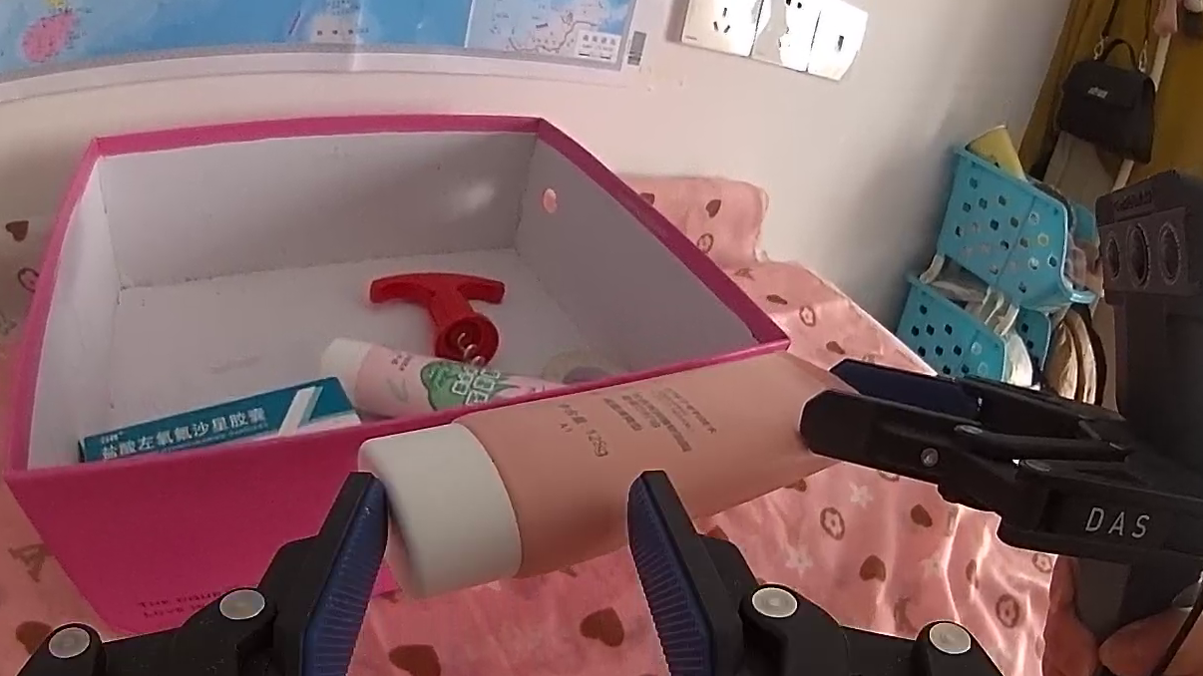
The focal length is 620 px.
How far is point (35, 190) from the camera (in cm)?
30.3
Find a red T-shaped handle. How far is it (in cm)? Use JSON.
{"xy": [466, 335], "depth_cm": 33.6}
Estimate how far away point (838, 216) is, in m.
0.670
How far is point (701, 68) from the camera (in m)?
0.473
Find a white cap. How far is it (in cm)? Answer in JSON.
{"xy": [455, 520], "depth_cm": 11.8}
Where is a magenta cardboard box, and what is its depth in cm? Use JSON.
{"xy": [205, 263], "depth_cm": 35.9}
